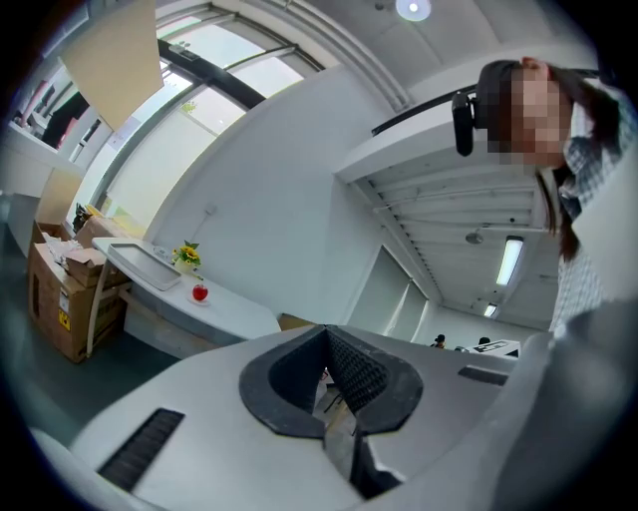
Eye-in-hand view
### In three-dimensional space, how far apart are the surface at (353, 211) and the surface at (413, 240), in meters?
1.431 meters

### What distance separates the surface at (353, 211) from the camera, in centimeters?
186.7 centimeters

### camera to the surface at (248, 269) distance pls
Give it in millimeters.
1265 millimeters

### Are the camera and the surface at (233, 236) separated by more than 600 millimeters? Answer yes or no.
yes

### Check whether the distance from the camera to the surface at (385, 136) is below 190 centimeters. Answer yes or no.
yes

